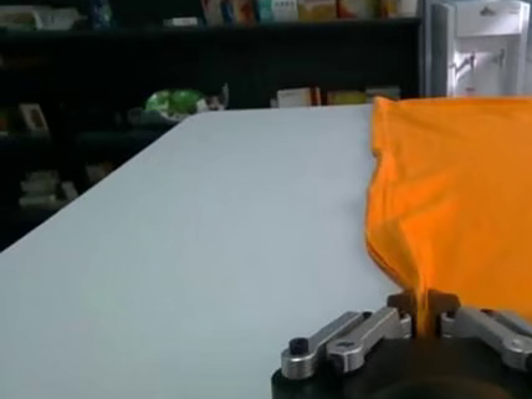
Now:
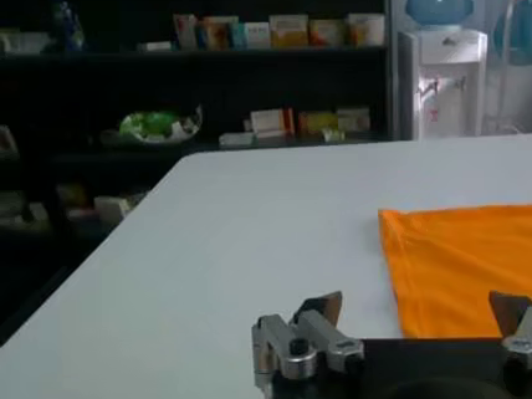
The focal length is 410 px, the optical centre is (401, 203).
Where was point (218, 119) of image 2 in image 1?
[244, 100]
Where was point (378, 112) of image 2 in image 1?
[410, 92]
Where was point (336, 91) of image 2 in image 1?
[365, 69]
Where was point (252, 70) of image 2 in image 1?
[280, 47]
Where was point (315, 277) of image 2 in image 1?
[329, 242]
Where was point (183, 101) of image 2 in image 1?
[210, 81]
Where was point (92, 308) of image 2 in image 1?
[42, 272]
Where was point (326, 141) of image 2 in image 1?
hidden
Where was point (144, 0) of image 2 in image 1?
out of view
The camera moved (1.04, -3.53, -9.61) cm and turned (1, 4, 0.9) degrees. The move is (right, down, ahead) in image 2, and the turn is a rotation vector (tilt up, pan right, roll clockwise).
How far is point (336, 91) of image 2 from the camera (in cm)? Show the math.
In image 1: (365, 69)
Lens distortion: small
With the camera's turn undone = (365, 69) rotated by (-1, -4, -0.9) degrees = (334, 77)
Shift in y = 77 - 91 = -14 px
Pixels from centre = 77 - 203 = -126 px
Depth = (focal length * move down - pixels from centre * move ahead) / shift = (410 * (-3.53) - (-126) * (-9.61)) / (-14) = (-1447.3 - 1210.86) / (-14) = -2658.16 / (-14) = 189.9 cm
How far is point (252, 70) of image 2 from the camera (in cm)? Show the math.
In image 1: (280, 47)
Lens distortion: small
With the camera's turn undone = (280, 47) rotated by (-1, -4, -0.9) degrees = (247, 54)
Shift in y = 54 - 70 = -16 px
Pixels from centre = 54 - 203 = -149 px
Depth = (focal length * move down - pixels from centre * move ahead) / shift = (410 * (-3.53) - (-149) * (-9.61)) / (-16) = (-1447.3 - 1431.89) / (-16) = -2879.19 / (-16) = 179.9 cm
